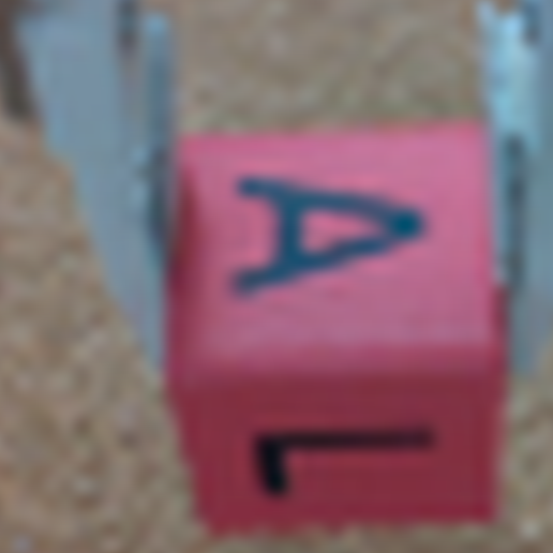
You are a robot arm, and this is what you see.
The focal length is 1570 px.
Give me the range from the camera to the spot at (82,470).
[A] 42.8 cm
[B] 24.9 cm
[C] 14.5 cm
[B] 24.9 cm
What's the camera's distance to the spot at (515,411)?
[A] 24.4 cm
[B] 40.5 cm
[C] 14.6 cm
[A] 24.4 cm
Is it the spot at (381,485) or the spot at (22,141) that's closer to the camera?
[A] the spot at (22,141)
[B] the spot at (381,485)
[B] the spot at (381,485)
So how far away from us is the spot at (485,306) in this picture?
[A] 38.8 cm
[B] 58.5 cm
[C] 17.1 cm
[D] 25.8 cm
[C] 17.1 cm
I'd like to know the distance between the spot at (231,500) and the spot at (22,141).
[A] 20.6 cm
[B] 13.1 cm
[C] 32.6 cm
[B] 13.1 cm
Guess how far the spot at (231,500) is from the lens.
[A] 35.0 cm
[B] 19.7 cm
[B] 19.7 cm
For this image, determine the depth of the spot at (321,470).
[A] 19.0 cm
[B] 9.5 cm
[A] 19.0 cm
